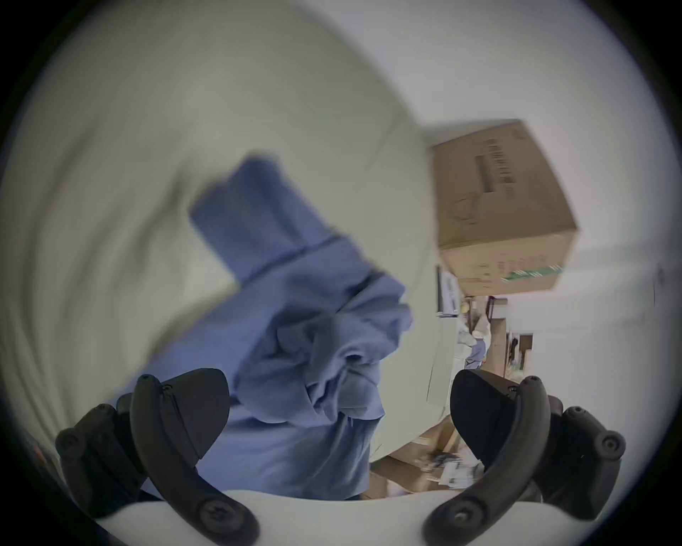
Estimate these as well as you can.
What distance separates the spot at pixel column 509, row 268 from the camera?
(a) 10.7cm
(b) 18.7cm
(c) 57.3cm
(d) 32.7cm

(c)

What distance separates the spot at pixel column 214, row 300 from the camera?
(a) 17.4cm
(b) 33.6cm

(a)

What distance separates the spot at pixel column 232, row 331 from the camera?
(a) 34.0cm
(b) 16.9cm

(b)

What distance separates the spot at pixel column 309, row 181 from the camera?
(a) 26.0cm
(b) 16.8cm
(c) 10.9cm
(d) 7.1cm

(a)

